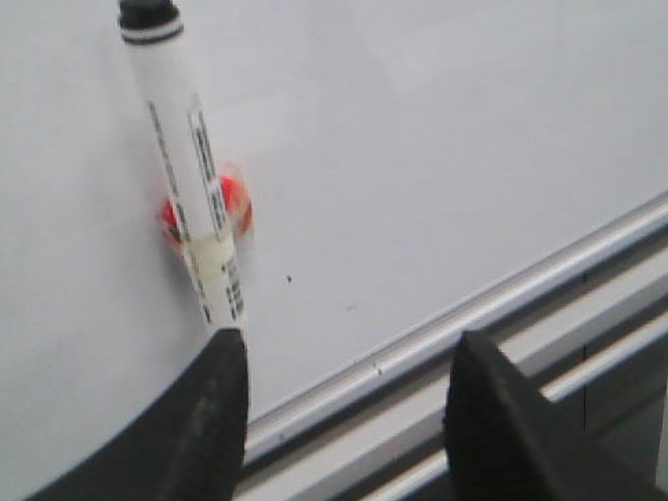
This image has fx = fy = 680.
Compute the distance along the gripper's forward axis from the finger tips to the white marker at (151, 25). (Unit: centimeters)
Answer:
7.2 cm.
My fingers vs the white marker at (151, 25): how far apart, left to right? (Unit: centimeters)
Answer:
Left 4.7 cm.
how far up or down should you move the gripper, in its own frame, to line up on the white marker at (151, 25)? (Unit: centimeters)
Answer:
Up 5.0 cm.
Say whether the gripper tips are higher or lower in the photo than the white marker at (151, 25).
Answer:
Lower.
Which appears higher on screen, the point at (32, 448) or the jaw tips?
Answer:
The jaw tips.
